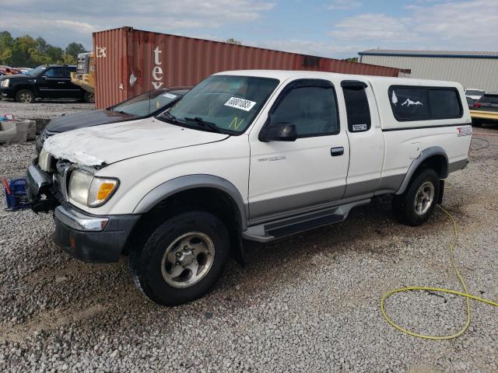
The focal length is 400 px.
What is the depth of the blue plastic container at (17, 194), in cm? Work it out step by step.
Opposite edges: (14, 178), (18, 210)
Physical size ≈ 30.0 cm
Size in the image = √((18 − 14)² + (210 − 178)²) = 32 px
Distance from the camera = focal length × physical size ÷ size in the image = 400 × 30.0 ÷ 32 = 375.0 cm
